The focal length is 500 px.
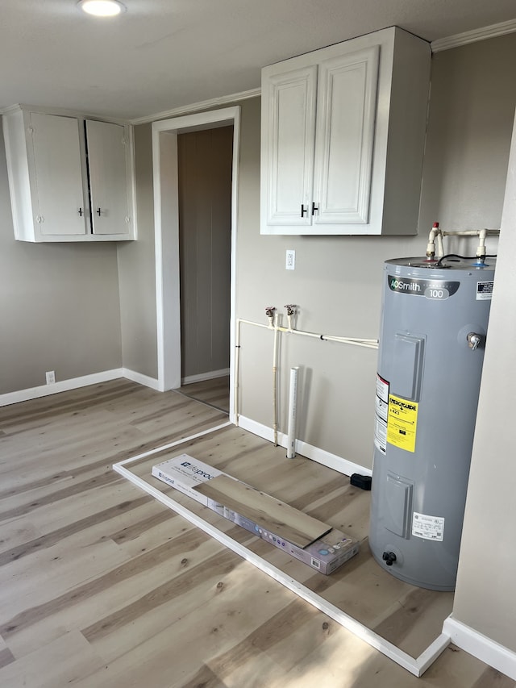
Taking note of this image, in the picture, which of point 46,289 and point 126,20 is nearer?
point 126,20

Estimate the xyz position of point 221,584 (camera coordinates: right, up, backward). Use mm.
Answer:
(-160, -1045, -2182)

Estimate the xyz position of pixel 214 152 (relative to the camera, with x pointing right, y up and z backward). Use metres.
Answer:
(-0.41, 1.77, -4.65)

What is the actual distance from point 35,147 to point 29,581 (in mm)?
3042

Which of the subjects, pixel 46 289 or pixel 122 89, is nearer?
pixel 122 89

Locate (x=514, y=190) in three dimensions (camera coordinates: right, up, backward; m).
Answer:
(0.80, 0.48, -1.57)

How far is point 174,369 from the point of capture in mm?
4652

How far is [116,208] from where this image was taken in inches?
170

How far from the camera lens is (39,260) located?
4.24 metres

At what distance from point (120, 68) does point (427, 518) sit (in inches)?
110

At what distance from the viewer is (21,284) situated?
4156 millimetres

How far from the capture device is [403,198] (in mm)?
2484

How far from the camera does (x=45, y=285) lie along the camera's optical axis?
4.31 metres

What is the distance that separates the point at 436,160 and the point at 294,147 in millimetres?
743

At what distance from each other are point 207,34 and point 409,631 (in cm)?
268

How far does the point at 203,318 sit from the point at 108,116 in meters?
1.92

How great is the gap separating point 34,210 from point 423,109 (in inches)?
114

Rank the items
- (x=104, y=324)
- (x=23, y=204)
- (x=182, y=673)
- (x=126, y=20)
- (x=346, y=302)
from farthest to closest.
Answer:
(x=104, y=324) > (x=23, y=204) > (x=346, y=302) > (x=126, y=20) > (x=182, y=673)

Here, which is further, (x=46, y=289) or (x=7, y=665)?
(x=46, y=289)

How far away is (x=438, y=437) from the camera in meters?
2.00

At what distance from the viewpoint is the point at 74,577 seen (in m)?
2.22

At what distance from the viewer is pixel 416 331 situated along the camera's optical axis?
1983mm

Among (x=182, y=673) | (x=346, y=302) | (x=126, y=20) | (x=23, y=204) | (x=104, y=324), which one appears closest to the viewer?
(x=182, y=673)
